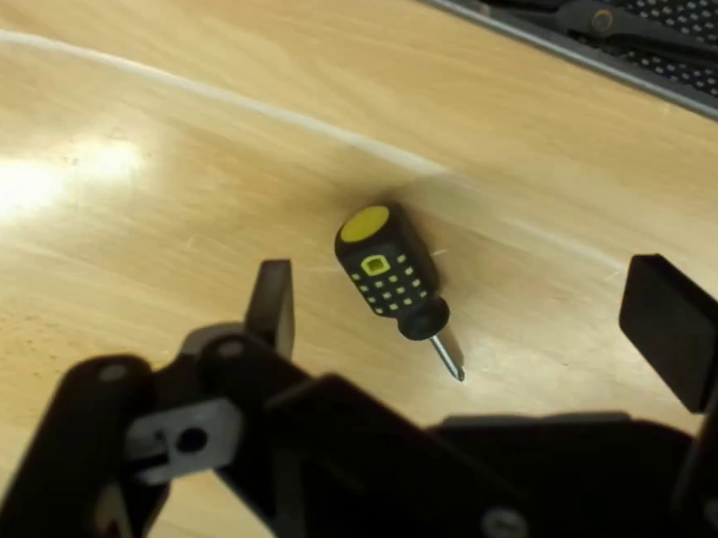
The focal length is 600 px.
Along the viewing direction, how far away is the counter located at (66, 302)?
0.293 m
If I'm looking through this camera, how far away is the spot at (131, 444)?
0.103 m
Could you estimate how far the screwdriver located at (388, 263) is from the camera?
0.228 m
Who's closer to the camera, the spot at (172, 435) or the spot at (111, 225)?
the spot at (172, 435)
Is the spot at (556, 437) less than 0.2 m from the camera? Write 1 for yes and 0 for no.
1
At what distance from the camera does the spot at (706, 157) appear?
0.222 m
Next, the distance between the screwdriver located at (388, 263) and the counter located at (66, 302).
0.166 m
